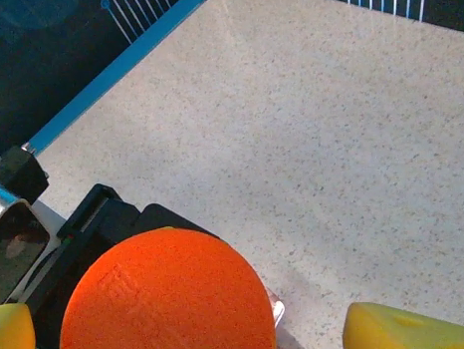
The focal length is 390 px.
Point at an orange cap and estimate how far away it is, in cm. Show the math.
Position in the image: (167, 331)
Edge pixels: (64, 321), (272, 321)
Size in pixels = 272 - 64 = 208 px
Real size ≈ 4.6 cm
Depth = focal length × real size / size in pixels = 390 × 4.6 / 208 = 8.6 cm
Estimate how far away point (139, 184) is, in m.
0.562
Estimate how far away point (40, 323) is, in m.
0.160
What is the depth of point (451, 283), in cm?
34.5
